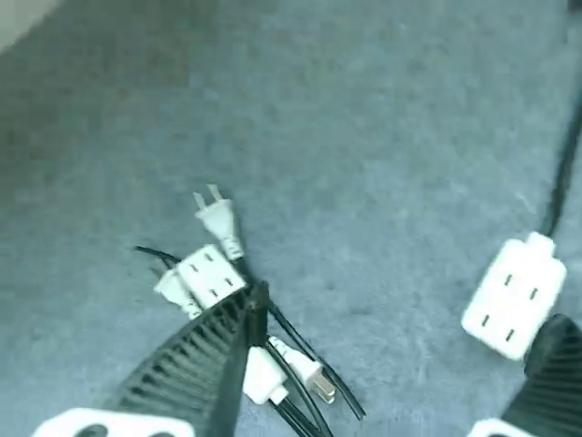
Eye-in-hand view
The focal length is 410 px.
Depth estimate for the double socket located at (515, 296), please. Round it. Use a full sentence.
The double socket located at (515, 296) sits 22 cm from the camera.
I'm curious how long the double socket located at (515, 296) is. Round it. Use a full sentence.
From one end to the other, the double socket located at (515, 296) is roughly 6 cm.
